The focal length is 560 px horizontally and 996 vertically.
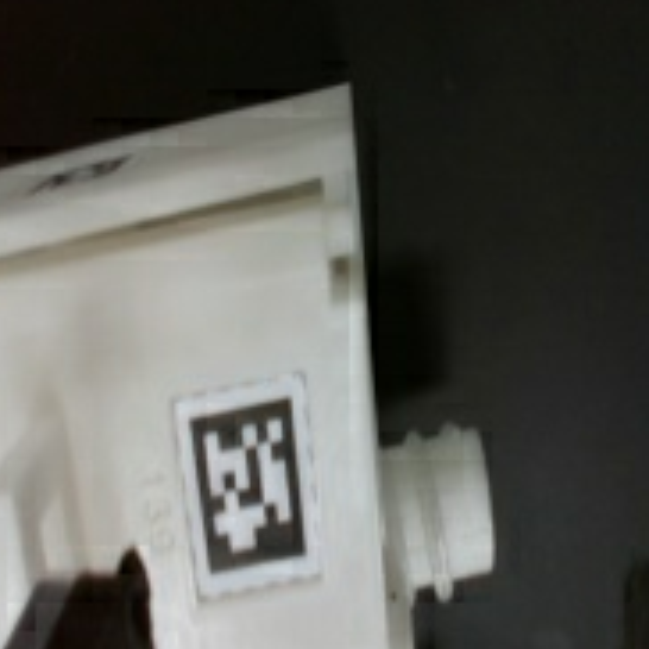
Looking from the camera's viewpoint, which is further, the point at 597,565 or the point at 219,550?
the point at 597,565

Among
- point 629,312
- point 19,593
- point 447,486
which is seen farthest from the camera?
point 629,312

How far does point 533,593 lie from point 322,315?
4.37 inches

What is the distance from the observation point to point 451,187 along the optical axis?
15.8 cm

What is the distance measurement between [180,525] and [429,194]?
0.278 feet

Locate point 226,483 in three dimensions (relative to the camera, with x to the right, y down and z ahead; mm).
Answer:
(-20, 18, 115)

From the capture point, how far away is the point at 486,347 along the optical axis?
0.545 ft

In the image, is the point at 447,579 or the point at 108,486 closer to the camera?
the point at 108,486

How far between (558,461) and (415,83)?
0.080 metres

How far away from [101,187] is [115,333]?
1.7 cm

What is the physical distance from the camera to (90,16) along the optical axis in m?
0.153

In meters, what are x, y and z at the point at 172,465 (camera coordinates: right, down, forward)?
(-0.030, 0.016, 0.115)

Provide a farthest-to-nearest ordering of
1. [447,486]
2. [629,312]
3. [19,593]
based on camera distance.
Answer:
[629,312] > [447,486] > [19,593]

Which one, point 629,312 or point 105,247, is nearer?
point 105,247

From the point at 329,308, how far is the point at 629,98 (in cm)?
10.1

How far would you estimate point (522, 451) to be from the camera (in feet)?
0.563

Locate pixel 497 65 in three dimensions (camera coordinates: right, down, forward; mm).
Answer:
(47, -40, 152)

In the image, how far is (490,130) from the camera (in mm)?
155

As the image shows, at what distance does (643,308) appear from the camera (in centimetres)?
16.3

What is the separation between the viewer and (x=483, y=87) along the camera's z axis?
0.153m

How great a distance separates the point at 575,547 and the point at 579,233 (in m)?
0.058

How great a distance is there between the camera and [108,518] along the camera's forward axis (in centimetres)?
11.7

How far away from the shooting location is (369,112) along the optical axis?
0.155m
